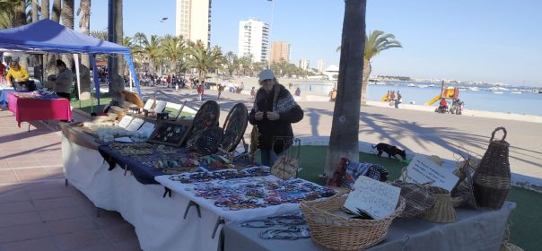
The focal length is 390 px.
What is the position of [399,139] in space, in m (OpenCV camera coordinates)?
(3.77, 0.41, 11.42)

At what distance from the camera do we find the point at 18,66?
12.5m

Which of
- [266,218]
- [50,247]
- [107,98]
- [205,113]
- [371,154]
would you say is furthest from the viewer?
[107,98]

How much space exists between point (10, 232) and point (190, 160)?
6.10ft

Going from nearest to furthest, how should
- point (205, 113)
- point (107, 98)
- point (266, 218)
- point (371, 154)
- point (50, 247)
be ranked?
1. point (266, 218)
2. point (50, 247)
3. point (205, 113)
4. point (371, 154)
5. point (107, 98)

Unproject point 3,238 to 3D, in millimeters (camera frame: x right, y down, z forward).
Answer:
(-2363, 994, 3457)

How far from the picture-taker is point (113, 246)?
3468 millimetres

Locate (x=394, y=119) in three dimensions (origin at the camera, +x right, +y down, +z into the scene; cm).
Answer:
(554, -26, 1754)

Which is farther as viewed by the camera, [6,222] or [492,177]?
[6,222]

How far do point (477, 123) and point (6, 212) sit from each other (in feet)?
60.9

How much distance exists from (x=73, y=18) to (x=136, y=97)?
9.84 metres

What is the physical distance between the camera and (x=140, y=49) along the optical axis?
4238 centimetres

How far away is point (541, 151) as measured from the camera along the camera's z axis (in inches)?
417

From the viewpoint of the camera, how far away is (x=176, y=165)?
3.14m

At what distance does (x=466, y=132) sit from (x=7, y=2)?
22.6 metres

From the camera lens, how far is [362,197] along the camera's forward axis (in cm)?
199

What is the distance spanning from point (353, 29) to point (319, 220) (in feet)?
13.0

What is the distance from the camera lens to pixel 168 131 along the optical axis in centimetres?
439

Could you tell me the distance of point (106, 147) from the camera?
12.5 feet

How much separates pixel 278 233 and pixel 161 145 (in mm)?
2564

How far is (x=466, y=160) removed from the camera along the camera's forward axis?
2.51 metres

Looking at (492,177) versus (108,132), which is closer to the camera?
(492,177)
